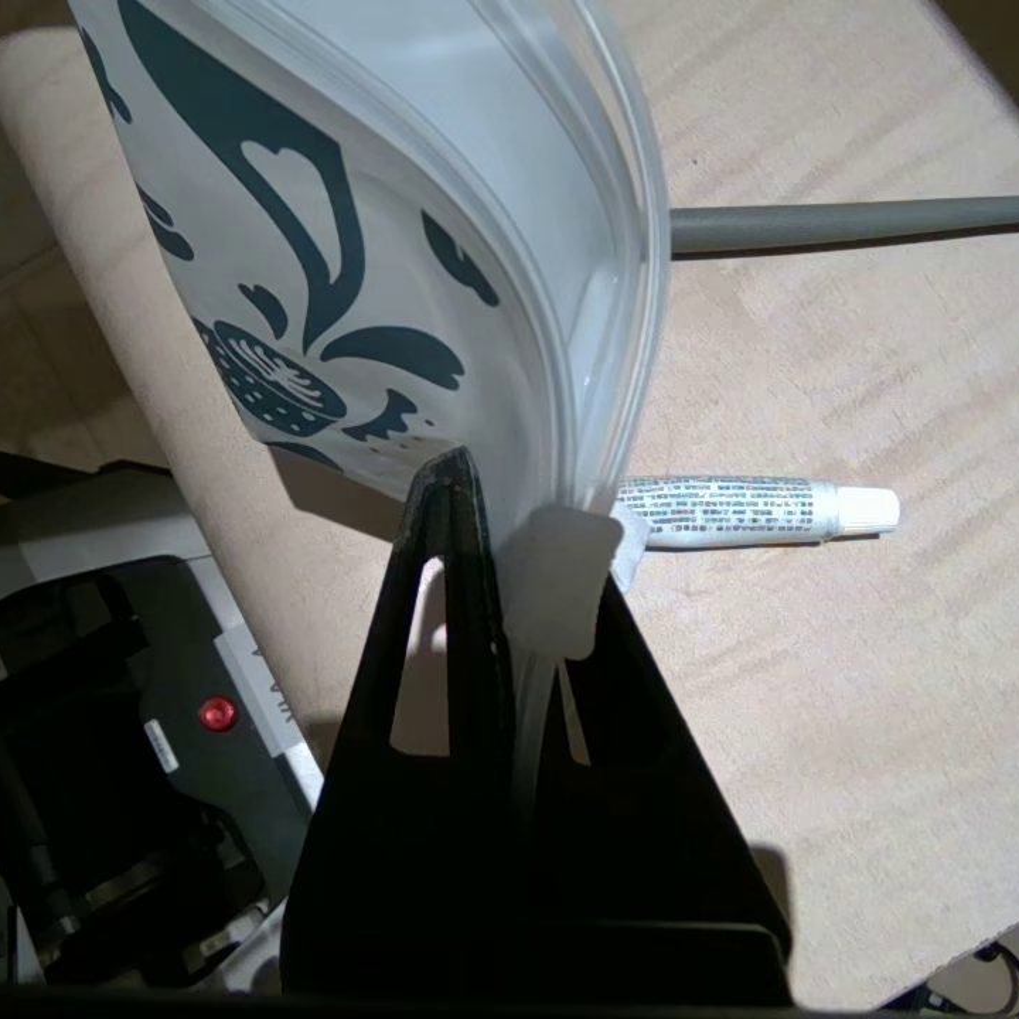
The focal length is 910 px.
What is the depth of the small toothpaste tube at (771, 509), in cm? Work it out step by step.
Real size ≈ 5.4 cm
Edges: (632, 513), (899, 507)
Size in pixels = √((899 - 632)² + (513 - 507)²) = 267 px
Distance = focal length × real size / size in pixels = 910 × 5.4 / 267 = 18.4 cm
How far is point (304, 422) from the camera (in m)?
0.154
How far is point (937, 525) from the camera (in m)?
0.191
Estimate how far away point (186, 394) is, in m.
0.215
